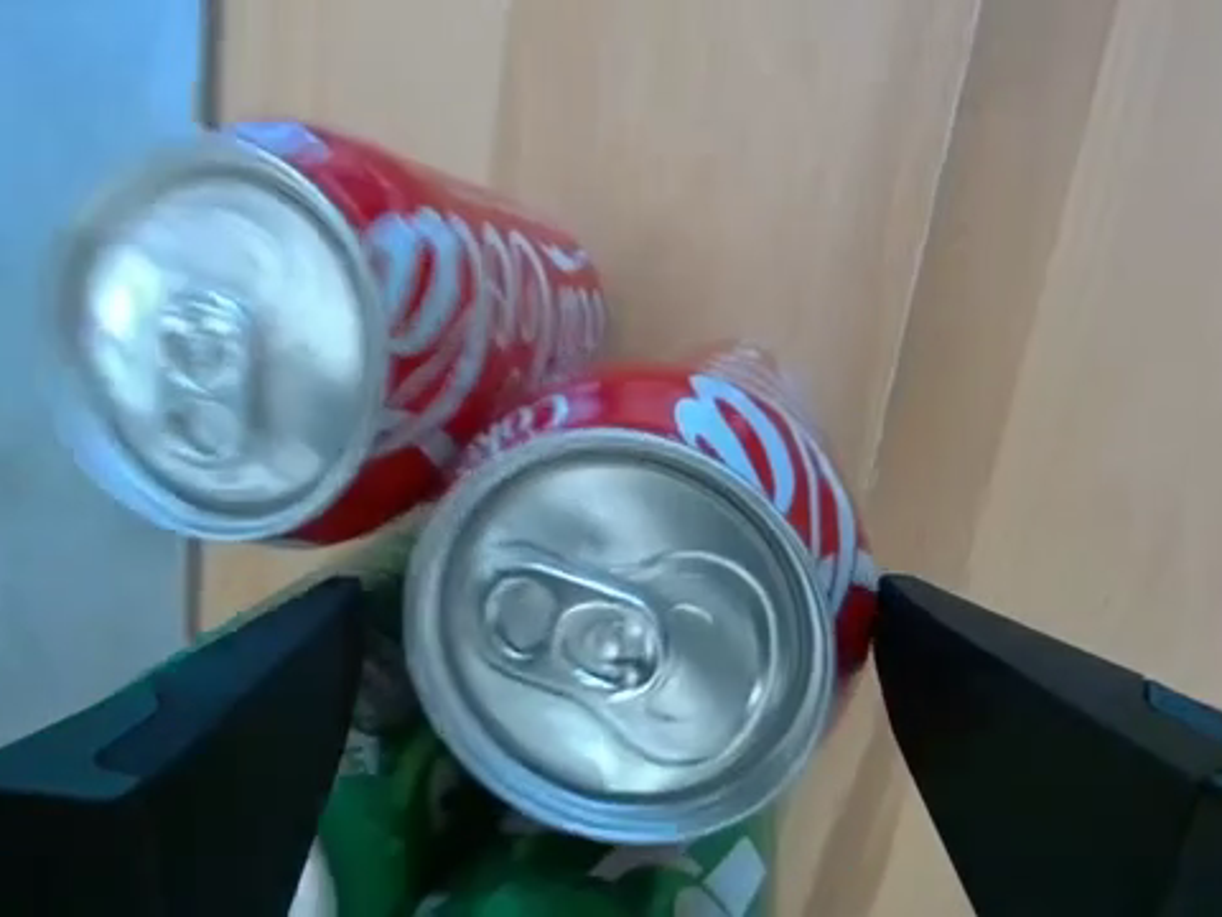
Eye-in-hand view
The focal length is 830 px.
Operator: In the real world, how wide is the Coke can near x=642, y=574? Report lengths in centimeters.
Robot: 6.3
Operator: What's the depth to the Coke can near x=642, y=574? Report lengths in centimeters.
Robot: 10.2
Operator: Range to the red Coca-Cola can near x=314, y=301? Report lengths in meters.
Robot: 0.109
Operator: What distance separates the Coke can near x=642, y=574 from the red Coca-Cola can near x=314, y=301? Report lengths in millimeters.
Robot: 56
